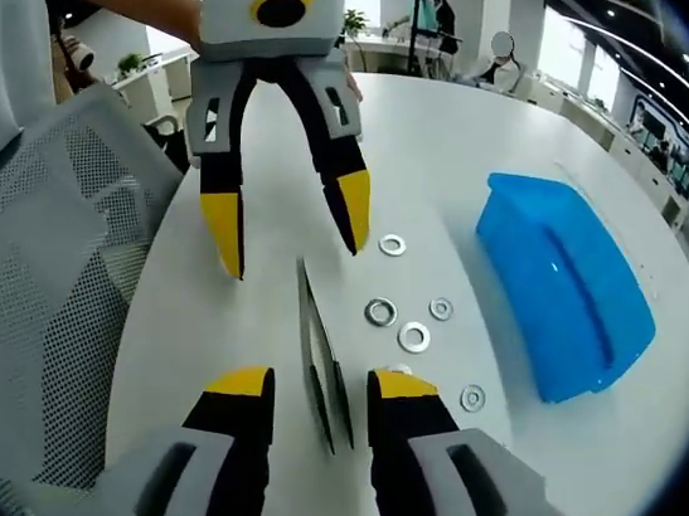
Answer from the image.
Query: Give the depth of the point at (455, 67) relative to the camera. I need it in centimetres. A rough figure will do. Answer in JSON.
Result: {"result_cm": 182}
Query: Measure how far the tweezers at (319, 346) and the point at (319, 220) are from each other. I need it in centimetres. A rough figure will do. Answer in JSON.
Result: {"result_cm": 10}
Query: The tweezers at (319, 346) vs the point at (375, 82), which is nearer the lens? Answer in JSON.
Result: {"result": "tweezers at (319, 346)"}
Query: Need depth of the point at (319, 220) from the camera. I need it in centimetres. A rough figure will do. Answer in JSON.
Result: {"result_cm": 21}
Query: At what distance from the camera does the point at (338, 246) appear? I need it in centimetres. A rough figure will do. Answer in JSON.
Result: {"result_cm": 19}
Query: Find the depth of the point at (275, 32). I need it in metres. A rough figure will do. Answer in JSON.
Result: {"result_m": 0.09}
